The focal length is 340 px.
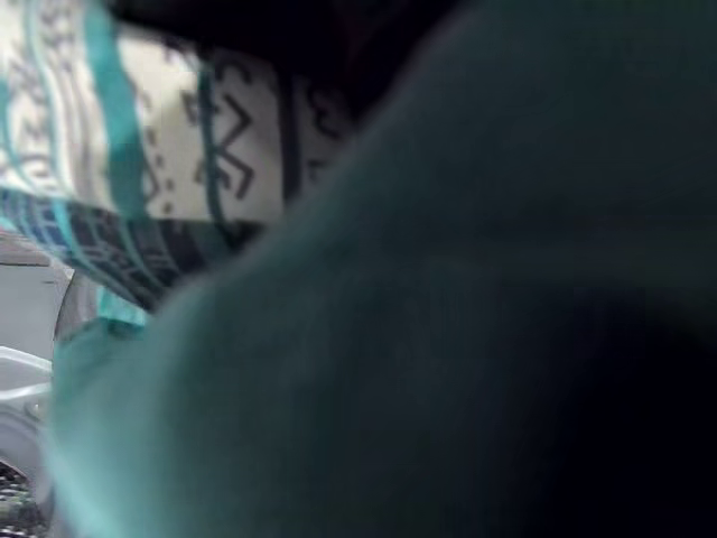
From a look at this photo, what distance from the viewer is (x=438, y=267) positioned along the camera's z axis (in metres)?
0.051

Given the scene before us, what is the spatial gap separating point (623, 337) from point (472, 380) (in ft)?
0.065

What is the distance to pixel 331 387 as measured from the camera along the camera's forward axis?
4.8cm

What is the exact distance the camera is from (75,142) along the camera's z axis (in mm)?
62

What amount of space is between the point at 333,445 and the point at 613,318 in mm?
40

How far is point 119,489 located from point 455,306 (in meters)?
0.066

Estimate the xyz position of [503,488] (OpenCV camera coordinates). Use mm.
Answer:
(16, 24, 39)

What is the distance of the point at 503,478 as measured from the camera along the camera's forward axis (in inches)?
1.55

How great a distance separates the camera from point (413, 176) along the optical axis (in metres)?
0.053

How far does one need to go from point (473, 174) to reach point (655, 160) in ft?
0.078

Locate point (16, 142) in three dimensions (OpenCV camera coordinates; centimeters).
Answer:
(-6.8, -2.7, 6.5)

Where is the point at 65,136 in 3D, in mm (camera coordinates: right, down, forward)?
(-55, -26, 62)

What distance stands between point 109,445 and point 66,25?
0.072m

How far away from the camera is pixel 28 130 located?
0.208 ft

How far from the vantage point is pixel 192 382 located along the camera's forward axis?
5.2 centimetres

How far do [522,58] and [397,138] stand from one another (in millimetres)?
20

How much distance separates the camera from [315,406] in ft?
0.155

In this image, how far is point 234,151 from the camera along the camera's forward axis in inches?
2.30
